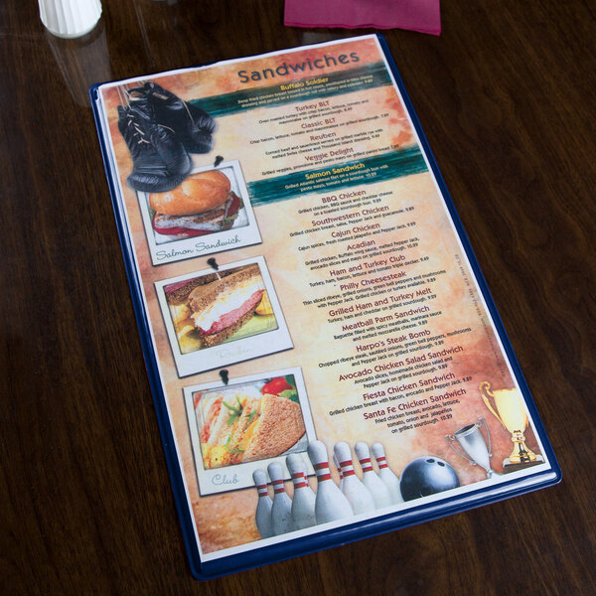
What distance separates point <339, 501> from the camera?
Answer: roughly 56.4 centimetres
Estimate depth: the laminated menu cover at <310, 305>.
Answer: roughly 61.5 centimetres
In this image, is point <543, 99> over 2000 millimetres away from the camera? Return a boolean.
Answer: false
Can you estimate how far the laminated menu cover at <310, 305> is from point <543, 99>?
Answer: roughly 26.8 centimetres
